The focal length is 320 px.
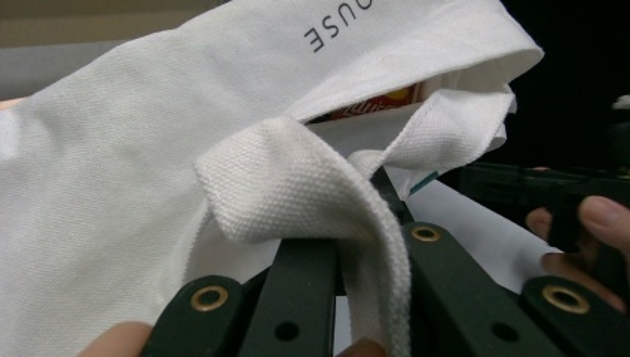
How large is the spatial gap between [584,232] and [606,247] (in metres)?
0.02

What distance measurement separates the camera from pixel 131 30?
1.43 meters

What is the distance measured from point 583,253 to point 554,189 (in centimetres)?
5.4

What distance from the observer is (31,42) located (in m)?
1.19

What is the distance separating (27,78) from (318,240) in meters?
2.21

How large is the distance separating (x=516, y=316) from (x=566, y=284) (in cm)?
1.6

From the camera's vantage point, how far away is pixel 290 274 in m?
0.06

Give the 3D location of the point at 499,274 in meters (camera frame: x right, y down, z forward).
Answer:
(0.173, 0.089, 0.296)

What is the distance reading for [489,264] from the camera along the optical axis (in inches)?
11.94

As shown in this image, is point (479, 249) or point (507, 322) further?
point (479, 249)

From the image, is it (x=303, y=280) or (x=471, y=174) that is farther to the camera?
(x=471, y=174)

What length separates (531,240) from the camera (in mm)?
339

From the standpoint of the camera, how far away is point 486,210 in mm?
366

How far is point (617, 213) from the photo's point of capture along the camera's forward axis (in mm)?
197

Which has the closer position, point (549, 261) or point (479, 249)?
point (549, 261)

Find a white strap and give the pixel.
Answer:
(311, 185)

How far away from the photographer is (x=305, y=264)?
0.07 metres

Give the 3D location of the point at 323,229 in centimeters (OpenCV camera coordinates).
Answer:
(0.2, 1.2, 7.7)
